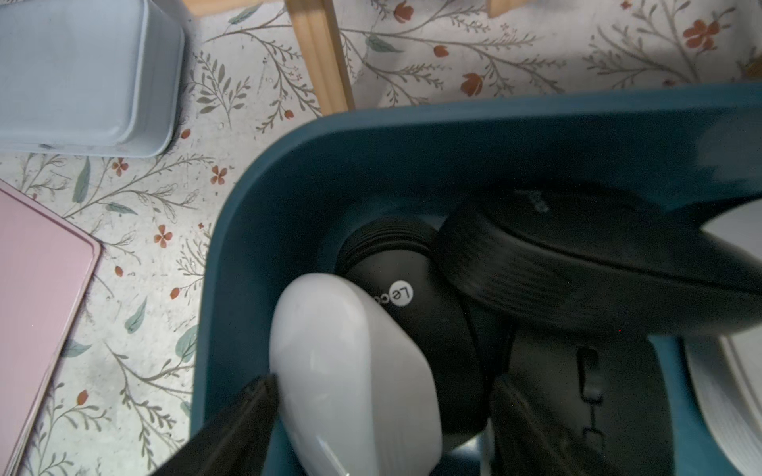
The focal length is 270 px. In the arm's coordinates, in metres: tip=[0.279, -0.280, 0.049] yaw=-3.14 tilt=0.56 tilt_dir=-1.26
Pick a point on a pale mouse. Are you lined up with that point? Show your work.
Pale mouse: pixel (354, 371)
Going straight down, the gripper lands at: (380, 388)
Offset right in the image ≈ -0.005 m
Offset up in the image ≈ 0.012 m
Image right, in the arm's axes = (cos(yaw), sin(yaw)) = (cos(-3.14), sin(-3.14)) = (-1.000, -0.002)
Image up, in the arm's axes = (-sin(yaw), cos(yaw)) = (0.002, -1.000)
Move = offset right × image right + offset up × image up = -0.005 × (-1.000, -0.002) + 0.012 × (0.002, -1.000) = (0.005, -0.012) m
Target = tip + move = (0.279, -0.280) + (0.005, -0.012) = (0.284, -0.292) m
Distance to move = √(0.005² + (-0.012)²) = 0.013 m
Lined up (within 0.02 m)? 0.013 < 0.02, so yes
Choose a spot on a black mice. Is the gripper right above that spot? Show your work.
Black mice: pixel (433, 317)
Going straight down, the gripper lands at: (380, 388)
Offset right in the image ≈ 0.019 m
Offset up in the image ≈ 0.022 m
Image right, in the arm's axes = (cos(yaw), sin(yaw)) = (cos(-3.14), sin(-3.14)) = (-1.000, -0.002)
Image up, in the arm's axes = (-sin(yaw), cos(yaw)) = (0.002, -1.000)
Move = offset right × image right + offset up × image up = 0.019 × (-1.000, -0.002) + 0.022 × (0.002, -1.000) = (-0.019, -0.022) m
Target = tip + move = (0.279, -0.280) + (-0.019, -0.022) = (0.260, -0.302) m
Distance to move = √((-0.019)² + (-0.022)²) = 0.029 m
Lined up (within 0.02 m)? 0.029 ≥ 0.02, so no
